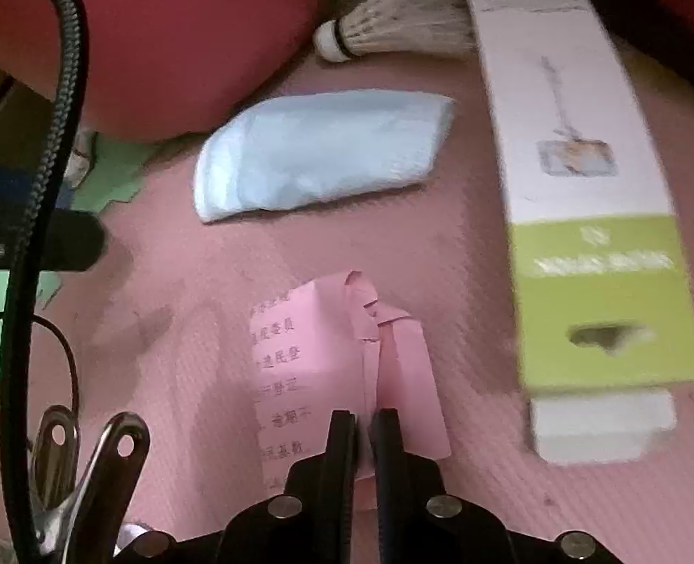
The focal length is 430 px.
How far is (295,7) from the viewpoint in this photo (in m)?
0.210

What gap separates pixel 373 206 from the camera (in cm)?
16.7

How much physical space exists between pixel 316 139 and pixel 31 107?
1.155 feet

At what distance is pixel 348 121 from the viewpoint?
0.547ft

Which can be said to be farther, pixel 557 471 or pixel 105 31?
pixel 105 31

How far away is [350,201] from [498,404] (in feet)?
0.321

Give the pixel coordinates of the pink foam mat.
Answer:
(681, 541)

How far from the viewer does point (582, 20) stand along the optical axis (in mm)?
119

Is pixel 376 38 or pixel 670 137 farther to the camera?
pixel 376 38

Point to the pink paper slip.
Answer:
(311, 359)

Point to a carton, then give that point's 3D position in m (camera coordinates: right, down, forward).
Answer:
(577,177), at (0.061, -0.029, 0.101)

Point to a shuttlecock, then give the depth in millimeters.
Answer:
(402, 15), 165 millimeters

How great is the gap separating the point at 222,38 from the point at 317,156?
0.100 meters

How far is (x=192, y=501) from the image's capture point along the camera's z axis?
0.150 meters

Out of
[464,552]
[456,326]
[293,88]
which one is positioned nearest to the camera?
[464,552]

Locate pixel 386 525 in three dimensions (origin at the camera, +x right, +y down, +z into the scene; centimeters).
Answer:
(0.7, 4.8, 7.4)

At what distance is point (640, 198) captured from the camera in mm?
91

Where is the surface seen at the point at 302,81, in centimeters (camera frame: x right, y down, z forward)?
(-2.6, -11.1, 21.9)

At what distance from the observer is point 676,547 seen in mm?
81

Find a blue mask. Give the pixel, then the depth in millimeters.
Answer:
(321, 156), 170 millimeters

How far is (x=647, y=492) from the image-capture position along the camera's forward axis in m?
0.093

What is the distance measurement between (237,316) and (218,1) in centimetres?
15.9
